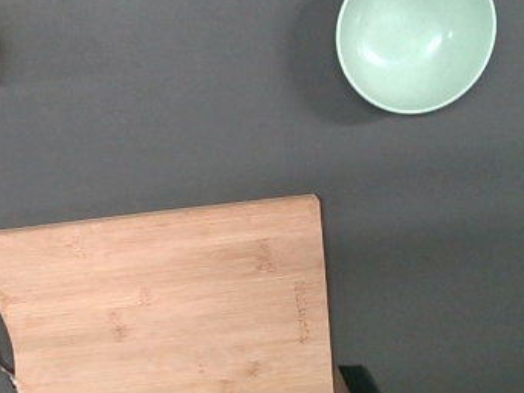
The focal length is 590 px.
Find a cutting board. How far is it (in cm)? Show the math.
Location: (174, 318)
Opposite edges: (11, 338), (325, 303)
Apparent size = √((325 − 11)² + (338 − 303)²) = 316 px
Actual size ≈ 32.2 cm
Depth = focal length × actual size ÷ apparent size = 590 × 32.2 ÷ 316 = 60.1 cm
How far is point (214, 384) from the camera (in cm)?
61.6
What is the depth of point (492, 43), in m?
0.498
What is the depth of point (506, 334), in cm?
61.4
